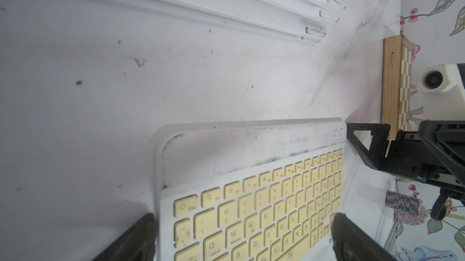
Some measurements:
Measured from the fingertips, the keys at (253,215) is 4.5 cm away.
Measured sideways from the fingers, the position of the brown-and-cream chessboard at (393,85) is 30.0 cm right.
Along the tool axis, the brown-and-cream chessboard at (393,85) sits beyond the tool tip by 29.3 cm.
